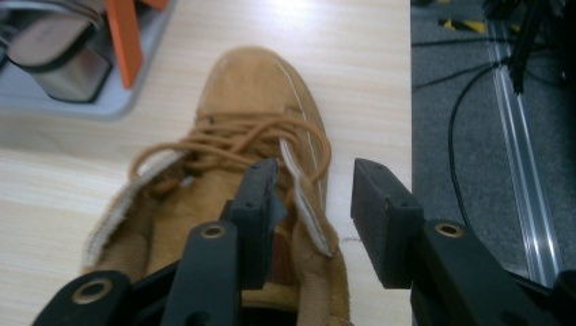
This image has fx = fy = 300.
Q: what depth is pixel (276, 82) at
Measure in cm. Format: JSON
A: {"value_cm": 24.5}
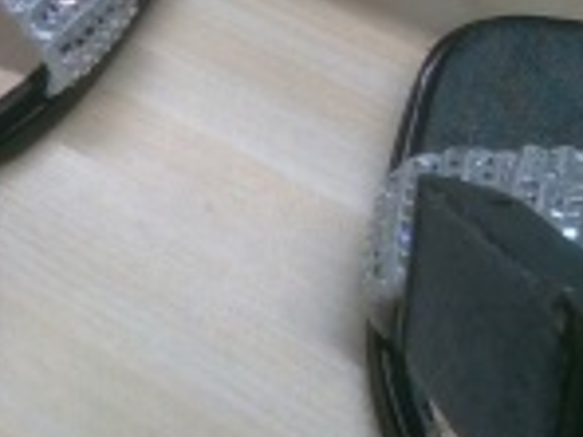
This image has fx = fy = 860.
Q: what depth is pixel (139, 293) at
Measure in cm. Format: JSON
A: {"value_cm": 18.5}
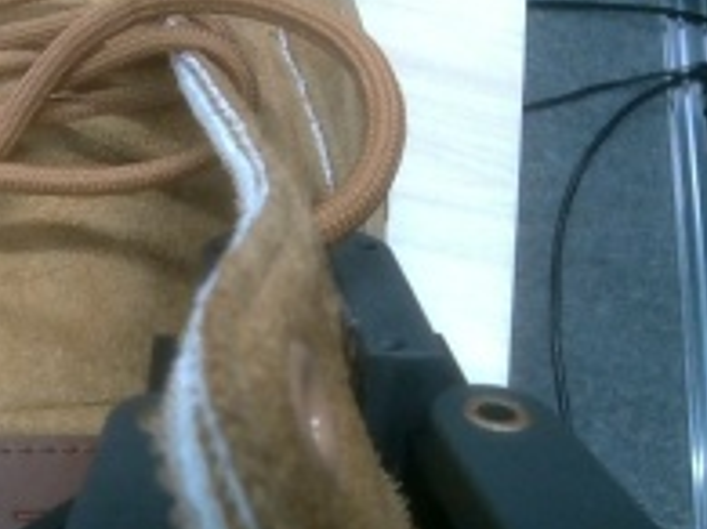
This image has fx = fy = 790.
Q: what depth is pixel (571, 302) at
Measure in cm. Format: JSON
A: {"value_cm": 110.2}
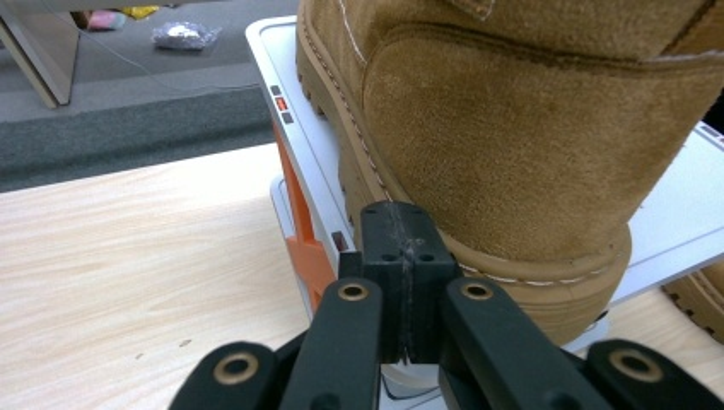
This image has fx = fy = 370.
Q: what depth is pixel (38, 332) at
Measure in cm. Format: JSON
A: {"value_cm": 28.3}
